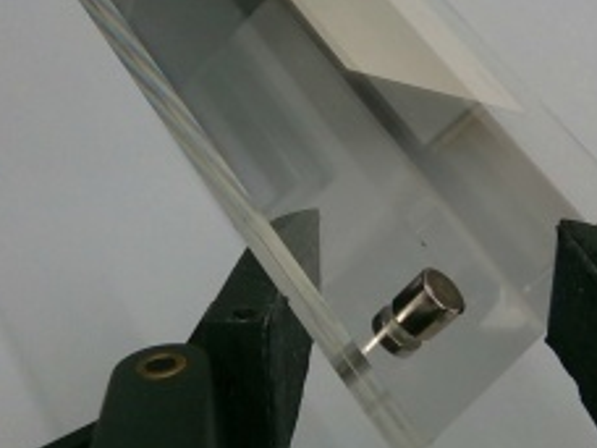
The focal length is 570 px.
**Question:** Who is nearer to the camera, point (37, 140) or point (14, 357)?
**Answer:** Point (14, 357)

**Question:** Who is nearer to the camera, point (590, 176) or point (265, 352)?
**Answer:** Point (265, 352)

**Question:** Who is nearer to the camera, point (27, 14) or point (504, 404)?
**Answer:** Point (504, 404)

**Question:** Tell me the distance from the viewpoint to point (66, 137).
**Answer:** 183 millimetres

